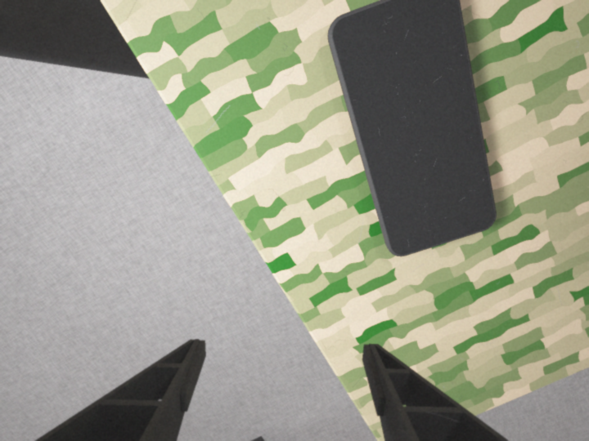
* **closest between the spot at x=31, y=322 and the phone @ x=415, y=120:** The phone @ x=415, y=120
* **depth at the spot at x=529, y=262:** 24.8 cm
* **the spot at x=537, y=438 depth:** 133.0 cm
